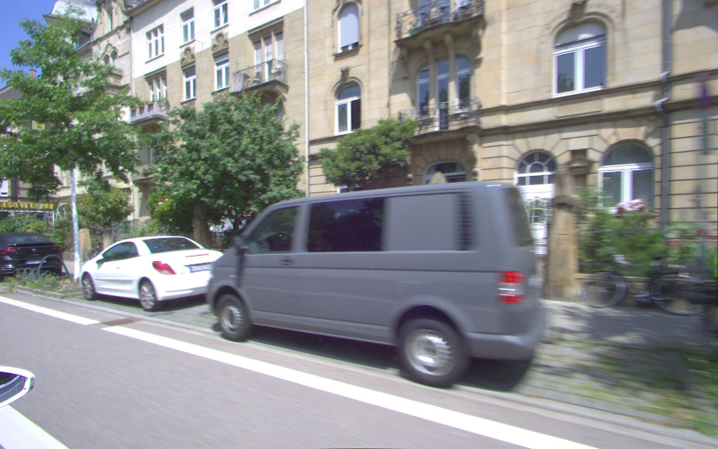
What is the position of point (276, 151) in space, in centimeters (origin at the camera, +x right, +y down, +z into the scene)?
(-299, -276, 1324)

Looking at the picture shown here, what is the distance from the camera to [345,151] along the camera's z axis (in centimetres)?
1304

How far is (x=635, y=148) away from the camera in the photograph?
11561 mm

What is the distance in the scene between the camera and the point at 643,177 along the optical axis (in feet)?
37.5

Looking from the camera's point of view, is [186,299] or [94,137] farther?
[94,137]

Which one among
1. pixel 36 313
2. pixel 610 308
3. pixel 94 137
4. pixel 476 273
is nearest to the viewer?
pixel 476 273

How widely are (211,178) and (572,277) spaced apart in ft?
31.7

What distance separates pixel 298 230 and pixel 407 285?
1.61 m

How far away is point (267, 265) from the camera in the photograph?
4763 mm

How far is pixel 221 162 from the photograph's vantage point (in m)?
11.2

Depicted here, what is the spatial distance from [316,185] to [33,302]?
11316mm

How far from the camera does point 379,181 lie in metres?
15.7

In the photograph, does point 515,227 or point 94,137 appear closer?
point 515,227

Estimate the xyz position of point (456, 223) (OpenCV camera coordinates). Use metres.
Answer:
(0.93, -0.07, 3.52)

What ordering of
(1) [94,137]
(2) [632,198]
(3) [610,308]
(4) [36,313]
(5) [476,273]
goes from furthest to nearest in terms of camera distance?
(2) [632,198] → (1) [94,137] → (4) [36,313] → (3) [610,308] → (5) [476,273]

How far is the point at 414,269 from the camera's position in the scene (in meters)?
3.65

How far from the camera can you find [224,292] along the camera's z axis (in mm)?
5542

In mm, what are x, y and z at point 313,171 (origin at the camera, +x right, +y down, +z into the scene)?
(-2195, -2767, 17693)

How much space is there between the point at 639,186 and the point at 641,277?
21.9 ft

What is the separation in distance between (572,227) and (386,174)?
726 centimetres

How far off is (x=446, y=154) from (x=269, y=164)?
6.76 metres

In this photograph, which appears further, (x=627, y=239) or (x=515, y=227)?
(x=627, y=239)

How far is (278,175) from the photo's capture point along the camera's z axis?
11.9m
